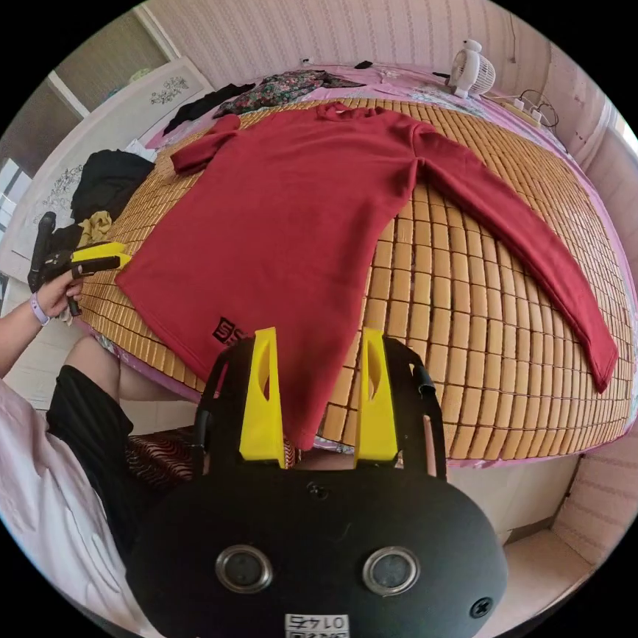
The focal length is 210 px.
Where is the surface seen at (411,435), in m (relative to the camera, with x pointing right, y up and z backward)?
(0.032, -0.040, -0.061)

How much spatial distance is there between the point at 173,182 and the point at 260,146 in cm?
29.7

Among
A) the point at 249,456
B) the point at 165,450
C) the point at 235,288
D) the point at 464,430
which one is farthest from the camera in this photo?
the point at 165,450

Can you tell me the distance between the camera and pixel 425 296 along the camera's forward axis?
20.5cm

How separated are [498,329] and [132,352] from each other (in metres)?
0.520

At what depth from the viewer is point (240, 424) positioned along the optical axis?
0.216ft

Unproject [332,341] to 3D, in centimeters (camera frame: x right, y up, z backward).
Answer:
(1.3, -2.1, -19.3)

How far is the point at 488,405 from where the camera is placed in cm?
15.9

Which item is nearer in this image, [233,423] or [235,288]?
[233,423]

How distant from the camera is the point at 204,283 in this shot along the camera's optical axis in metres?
0.242

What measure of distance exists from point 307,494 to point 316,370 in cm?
14.6

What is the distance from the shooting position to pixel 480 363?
17.3 cm

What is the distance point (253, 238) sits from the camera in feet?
0.813

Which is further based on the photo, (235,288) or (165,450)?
(165,450)

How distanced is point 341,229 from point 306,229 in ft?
0.136

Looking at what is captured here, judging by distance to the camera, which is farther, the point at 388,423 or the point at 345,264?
the point at 345,264

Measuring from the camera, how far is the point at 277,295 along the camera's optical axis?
0.217m

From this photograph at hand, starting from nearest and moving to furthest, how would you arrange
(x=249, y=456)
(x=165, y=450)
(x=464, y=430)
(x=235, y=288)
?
(x=249, y=456) → (x=464, y=430) → (x=235, y=288) → (x=165, y=450)

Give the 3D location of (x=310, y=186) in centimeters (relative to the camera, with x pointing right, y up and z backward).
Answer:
(-1.1, 18.7, -26.0)

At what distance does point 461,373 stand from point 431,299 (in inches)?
3.27

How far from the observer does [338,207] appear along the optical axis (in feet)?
0.790

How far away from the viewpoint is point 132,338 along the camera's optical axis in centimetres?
26.7

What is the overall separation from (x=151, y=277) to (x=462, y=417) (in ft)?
1.510
